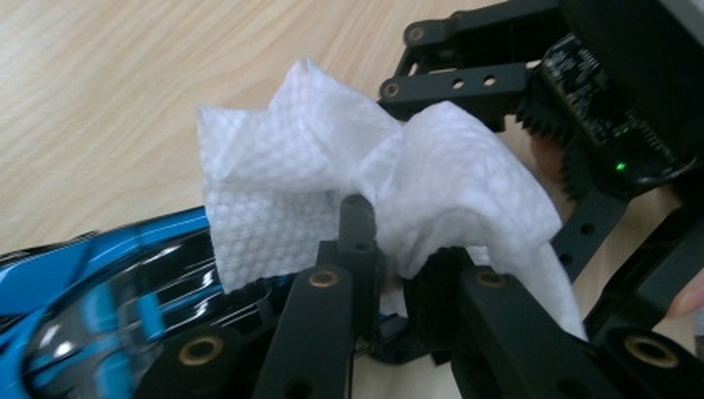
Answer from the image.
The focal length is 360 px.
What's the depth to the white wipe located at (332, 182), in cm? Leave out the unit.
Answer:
9.8
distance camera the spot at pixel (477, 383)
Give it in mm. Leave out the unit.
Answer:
64
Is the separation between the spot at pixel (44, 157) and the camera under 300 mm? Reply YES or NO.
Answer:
YES
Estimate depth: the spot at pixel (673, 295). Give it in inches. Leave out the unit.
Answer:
3.5
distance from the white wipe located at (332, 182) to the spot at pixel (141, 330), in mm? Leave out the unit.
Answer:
62
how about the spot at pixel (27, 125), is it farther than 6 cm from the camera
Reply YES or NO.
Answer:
YES
